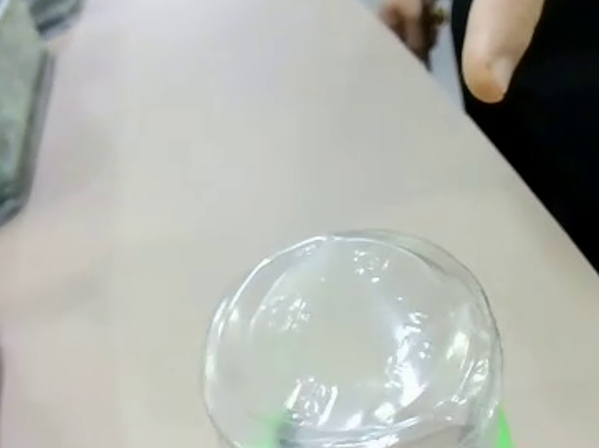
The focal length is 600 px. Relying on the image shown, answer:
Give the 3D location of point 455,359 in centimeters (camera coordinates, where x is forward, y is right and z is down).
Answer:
(10.4, 2.8, 2.4)

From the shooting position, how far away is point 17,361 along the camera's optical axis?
0.880 ft

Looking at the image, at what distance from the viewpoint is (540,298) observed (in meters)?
0.23

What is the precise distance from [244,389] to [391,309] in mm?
31

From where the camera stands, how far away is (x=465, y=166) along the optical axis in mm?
294

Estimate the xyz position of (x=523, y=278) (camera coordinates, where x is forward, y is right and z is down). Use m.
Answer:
(0.235, 0.091, 0.021)

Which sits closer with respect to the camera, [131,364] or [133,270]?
[131,364]

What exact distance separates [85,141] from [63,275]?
0.14 m

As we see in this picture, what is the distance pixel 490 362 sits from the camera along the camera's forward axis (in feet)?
0.34

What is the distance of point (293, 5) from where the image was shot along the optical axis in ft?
1.67

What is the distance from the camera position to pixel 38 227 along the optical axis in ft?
1.14

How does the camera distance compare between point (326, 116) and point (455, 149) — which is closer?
point (455, 149)

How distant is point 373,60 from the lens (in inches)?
15.65

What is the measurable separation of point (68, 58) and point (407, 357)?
1.798ft

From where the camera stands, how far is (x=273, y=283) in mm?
119

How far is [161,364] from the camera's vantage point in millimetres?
246

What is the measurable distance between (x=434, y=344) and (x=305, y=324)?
0.080ft

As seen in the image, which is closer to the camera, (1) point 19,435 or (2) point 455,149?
(1) point 19,435

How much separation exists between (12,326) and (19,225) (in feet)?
0.30

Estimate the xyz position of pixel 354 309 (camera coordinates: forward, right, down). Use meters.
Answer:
(0.112, 0.010, 0.016)

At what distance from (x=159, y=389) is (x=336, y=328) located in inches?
5.89

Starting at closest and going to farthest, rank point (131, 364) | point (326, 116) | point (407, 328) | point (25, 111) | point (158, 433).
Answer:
1. point (407, 328)
2. point (158, 433)
3. point (131, 364)
4. point (326, 116)
5. point (25, 111)

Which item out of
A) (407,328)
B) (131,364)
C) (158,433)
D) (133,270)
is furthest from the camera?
(133,270)
